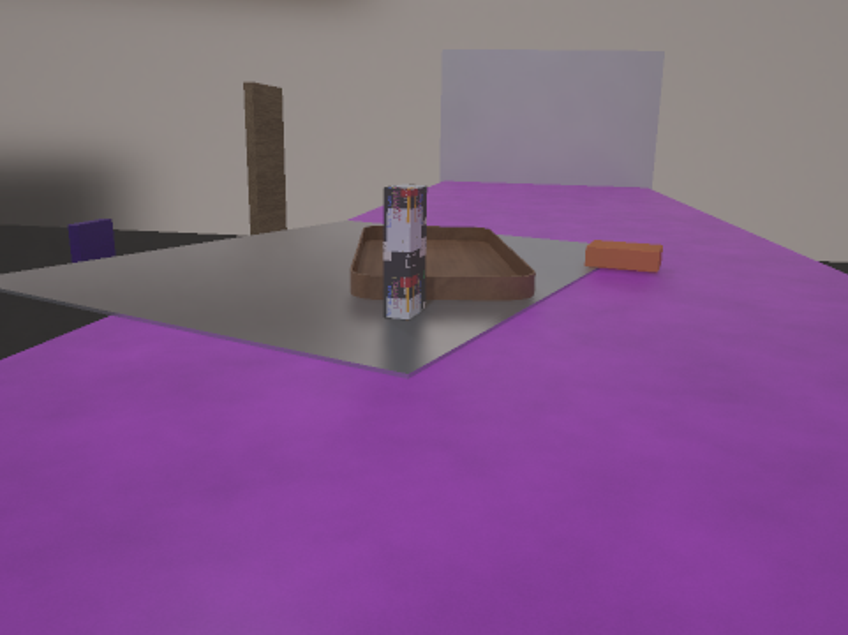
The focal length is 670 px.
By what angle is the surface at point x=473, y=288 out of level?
about 90 degrees
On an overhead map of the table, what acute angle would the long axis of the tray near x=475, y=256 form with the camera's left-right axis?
about 87 degrees
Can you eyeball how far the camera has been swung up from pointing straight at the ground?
about 75 degrees
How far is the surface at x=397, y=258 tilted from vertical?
about 0 degrees
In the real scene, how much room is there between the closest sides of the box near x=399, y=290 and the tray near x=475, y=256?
about 1.9 cm
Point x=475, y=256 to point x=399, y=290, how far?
about 23.3 cm
